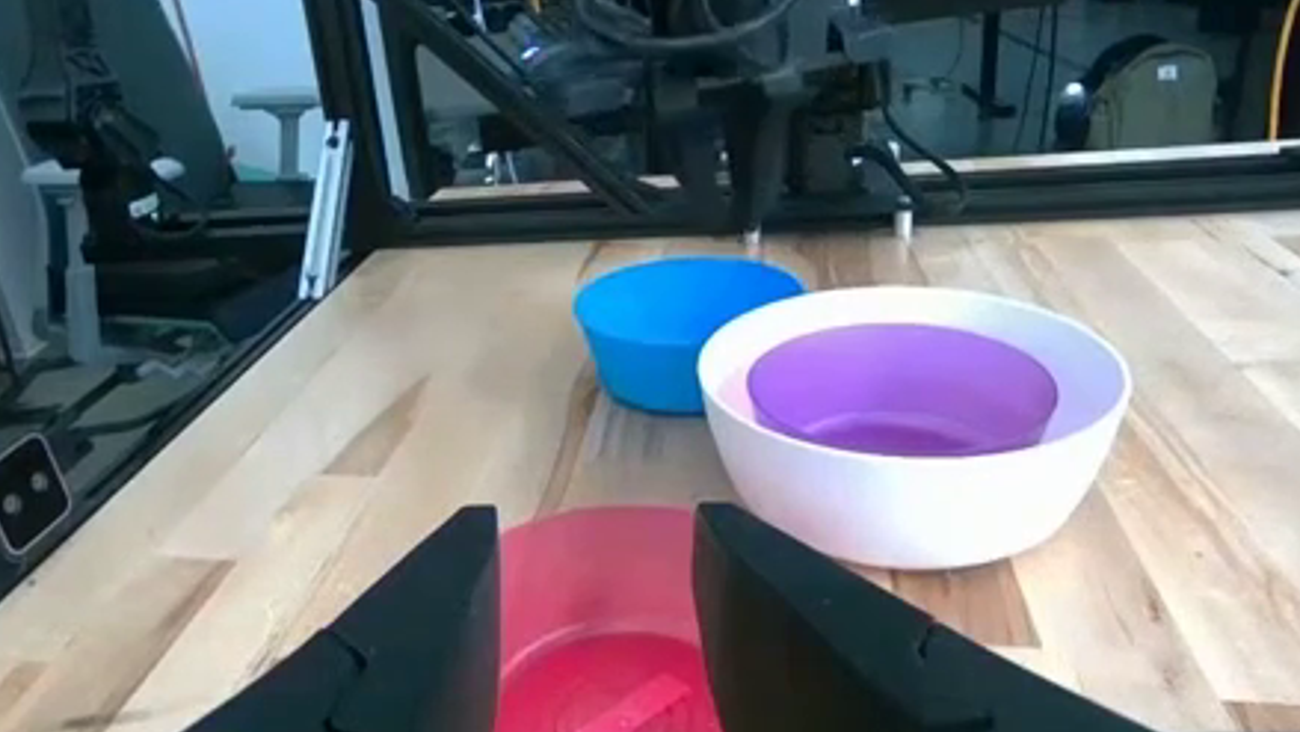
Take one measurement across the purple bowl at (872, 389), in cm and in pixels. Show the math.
True size ≈ 12.1 cm
Edge pixels: (750, 389), (1055, 389)
Apparent size = 1055 - 750 = 305 px
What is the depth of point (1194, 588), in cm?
33.2
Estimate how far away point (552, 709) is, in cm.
31.3
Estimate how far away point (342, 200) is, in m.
0.754
